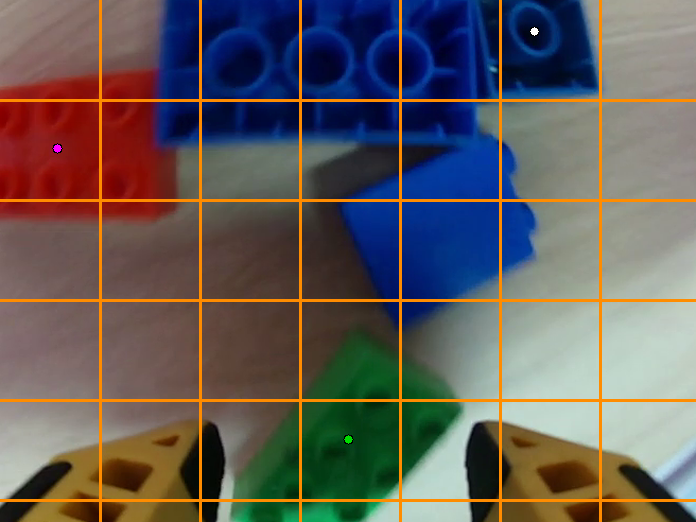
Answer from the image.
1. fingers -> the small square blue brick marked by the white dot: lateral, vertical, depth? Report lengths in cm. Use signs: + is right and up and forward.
(4.3, 8.3, 4.3)
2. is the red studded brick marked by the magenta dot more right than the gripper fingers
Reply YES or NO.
NO
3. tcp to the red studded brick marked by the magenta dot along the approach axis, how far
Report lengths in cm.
2.2
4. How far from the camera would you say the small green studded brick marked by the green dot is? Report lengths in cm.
9.2
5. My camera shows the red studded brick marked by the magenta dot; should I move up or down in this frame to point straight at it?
up
